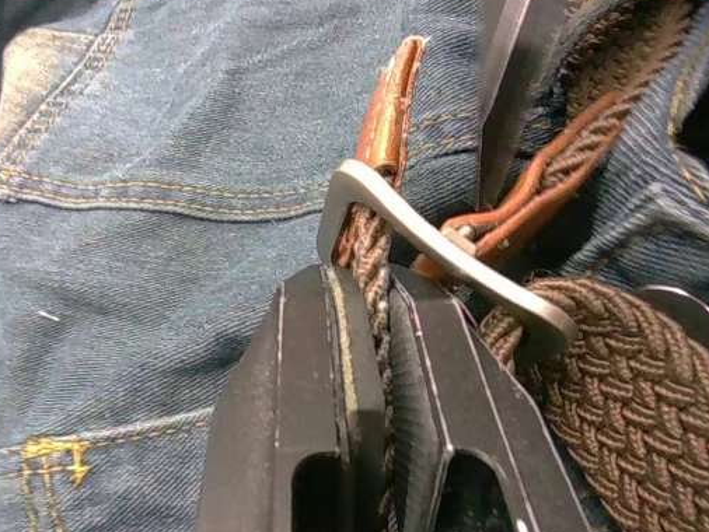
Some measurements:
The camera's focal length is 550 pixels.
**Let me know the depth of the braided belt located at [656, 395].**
0.086 metres.

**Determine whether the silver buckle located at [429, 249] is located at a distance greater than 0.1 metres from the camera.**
No.

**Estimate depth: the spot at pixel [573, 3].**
0.110 metres.

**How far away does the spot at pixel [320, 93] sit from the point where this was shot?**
0.163 metres.

